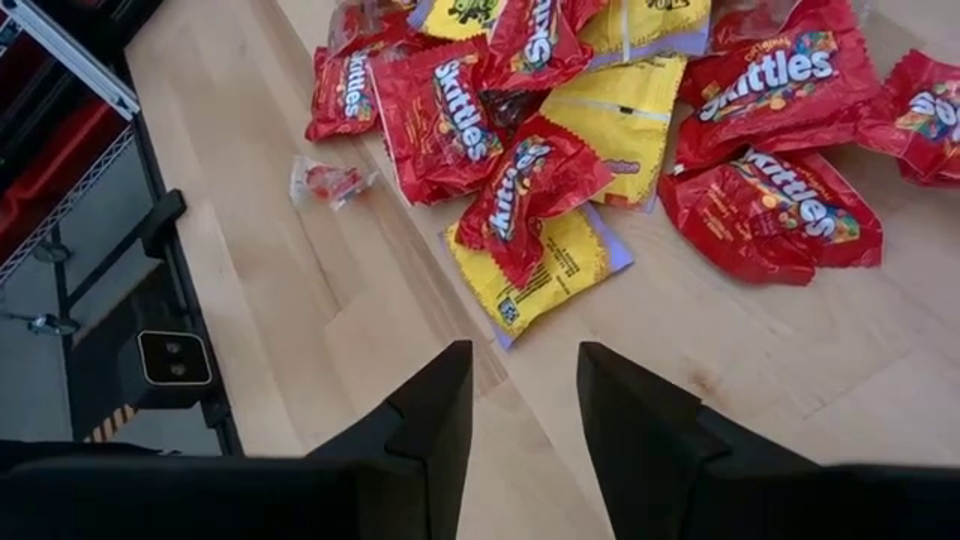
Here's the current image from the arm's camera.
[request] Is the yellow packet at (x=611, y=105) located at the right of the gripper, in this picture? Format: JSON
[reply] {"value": true}
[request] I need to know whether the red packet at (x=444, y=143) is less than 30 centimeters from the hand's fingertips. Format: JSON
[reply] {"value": true}
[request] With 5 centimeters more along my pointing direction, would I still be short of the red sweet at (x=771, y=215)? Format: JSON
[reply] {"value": true}
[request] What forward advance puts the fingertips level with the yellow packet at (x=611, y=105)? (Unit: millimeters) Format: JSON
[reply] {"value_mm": 154}
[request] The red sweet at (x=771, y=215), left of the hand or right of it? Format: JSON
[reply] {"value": "right"}
